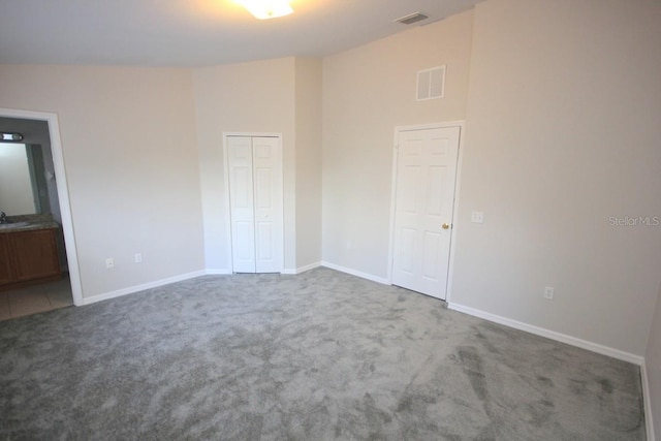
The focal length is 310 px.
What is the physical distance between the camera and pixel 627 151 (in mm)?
2436

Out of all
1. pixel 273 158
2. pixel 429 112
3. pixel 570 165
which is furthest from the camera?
pixel 273 158

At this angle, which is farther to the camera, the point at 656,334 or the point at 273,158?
the point at 273,158

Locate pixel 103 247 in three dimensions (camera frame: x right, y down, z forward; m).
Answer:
(-2.72, 0.32, 3.76)

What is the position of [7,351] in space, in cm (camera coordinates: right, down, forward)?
(-278, 113, 270)

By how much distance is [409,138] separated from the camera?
3.82m

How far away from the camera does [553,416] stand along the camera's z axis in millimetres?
2033

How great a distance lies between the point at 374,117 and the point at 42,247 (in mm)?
4789

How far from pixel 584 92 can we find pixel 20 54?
4.95 meters

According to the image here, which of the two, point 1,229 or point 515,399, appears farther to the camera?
point 1,229

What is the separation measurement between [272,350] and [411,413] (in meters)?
1.25

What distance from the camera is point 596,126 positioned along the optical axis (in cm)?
253

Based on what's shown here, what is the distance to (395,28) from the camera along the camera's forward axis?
3.46 m

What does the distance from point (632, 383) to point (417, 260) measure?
6.90ft

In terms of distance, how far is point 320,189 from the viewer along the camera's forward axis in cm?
486

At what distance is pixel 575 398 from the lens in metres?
2.19

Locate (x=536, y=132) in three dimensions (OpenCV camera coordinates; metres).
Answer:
(1.84, -0.78, 2.80)

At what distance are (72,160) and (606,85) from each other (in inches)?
202

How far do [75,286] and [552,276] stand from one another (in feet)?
16.4

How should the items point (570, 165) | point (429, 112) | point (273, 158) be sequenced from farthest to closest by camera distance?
point (273, 158) → point (429, 112) → point (570, 165)

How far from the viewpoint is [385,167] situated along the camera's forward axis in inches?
161

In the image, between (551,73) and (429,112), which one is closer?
(551,73)

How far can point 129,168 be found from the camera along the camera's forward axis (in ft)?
12.6
